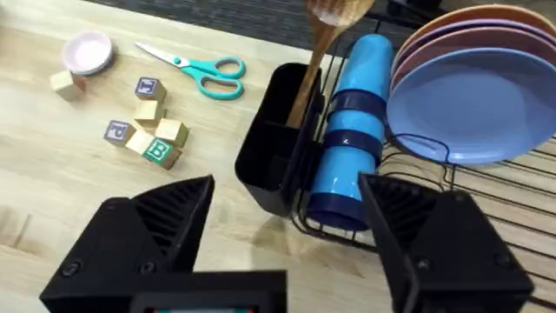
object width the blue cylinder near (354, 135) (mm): 65
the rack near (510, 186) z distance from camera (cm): 42.9
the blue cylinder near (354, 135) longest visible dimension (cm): 26.0
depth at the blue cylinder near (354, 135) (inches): 14.3
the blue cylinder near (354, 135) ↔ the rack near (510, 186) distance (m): 0.245
